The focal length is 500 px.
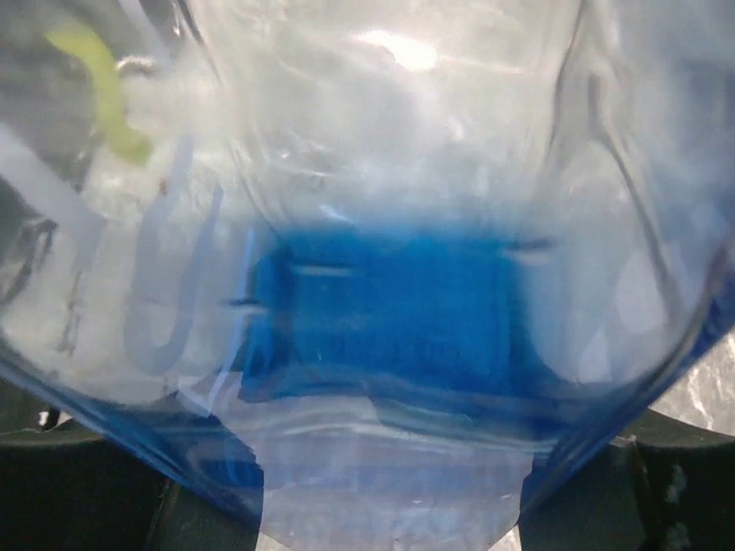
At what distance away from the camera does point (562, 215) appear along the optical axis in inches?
11.60

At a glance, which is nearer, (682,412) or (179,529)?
(179,529)

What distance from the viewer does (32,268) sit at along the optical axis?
0.280m

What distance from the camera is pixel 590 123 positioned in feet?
0.975

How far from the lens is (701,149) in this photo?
1.039ft

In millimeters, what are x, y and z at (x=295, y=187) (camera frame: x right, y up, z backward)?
(-39, 49, -282)

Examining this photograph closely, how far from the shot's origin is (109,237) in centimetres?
28.8

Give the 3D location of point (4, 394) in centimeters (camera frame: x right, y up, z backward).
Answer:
(-17.8, -5.8, -25.9)

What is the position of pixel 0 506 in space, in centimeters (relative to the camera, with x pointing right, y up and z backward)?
(-2.2, -1.4, -3.3)

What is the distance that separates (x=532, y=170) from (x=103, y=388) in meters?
0.265

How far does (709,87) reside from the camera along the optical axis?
31.7 cm

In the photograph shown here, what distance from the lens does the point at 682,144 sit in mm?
315

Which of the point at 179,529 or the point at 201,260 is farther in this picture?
the point at 201,260

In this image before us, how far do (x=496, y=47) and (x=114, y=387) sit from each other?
28.4 cm

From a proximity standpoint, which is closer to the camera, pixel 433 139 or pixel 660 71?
pixel 433 139

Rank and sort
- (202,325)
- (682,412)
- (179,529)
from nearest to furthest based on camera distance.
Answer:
(179,529) → (202,325) → (682,412)

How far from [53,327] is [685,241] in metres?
0.380

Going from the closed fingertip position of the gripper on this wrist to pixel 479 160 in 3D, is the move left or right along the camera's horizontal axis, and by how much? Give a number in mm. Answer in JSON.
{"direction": "right", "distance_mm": 59}

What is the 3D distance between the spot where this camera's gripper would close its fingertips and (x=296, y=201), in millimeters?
152

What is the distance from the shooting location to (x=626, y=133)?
304 millimetres

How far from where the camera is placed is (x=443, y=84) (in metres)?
0.286

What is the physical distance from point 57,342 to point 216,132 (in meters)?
0.140

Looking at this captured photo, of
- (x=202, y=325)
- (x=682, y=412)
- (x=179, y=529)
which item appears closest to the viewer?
(x=179, y=529)

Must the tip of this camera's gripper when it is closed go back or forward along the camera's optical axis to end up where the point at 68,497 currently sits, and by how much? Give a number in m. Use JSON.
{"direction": "back", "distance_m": 0.117}

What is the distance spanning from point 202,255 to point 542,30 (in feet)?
0.783

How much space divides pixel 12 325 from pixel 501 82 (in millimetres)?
299

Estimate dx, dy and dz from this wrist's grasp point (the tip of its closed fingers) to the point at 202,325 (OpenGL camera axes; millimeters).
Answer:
(-94, -9, -124)
